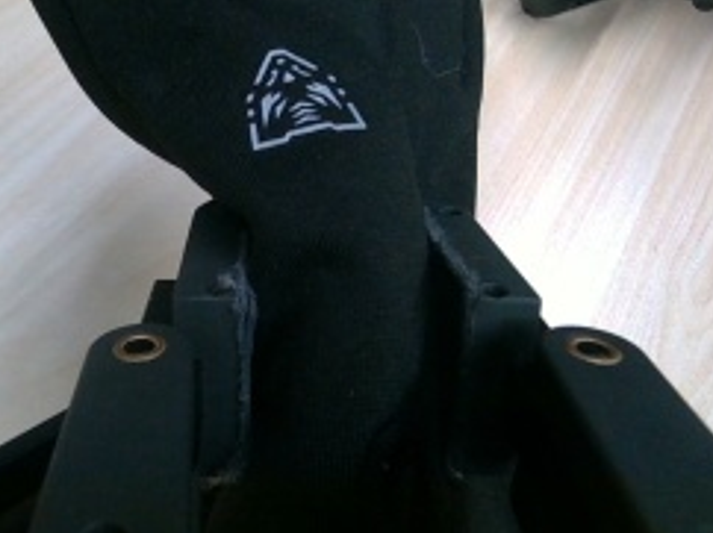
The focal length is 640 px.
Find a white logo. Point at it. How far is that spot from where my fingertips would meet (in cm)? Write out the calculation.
Where the fingertips would meet: at (325, 248), depth ≈ 11.4 cm
White logo: at (299, 104), depth ≈ 8.9 cm
Ahead = object depth − fingertip depth = 8.9 − 11.4 = -2.5 cm
Right of the fingertips ≈ -0.6 cm
Down from the fingertips ≈ -2.2 cm
Distance = √(ahead² + right² + down²) = √((-2.5)² + (-0.6)² + (-2.2)²) = 3.4 cm
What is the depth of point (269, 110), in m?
0.089
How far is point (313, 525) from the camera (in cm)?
8.1
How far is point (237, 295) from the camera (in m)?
0.078
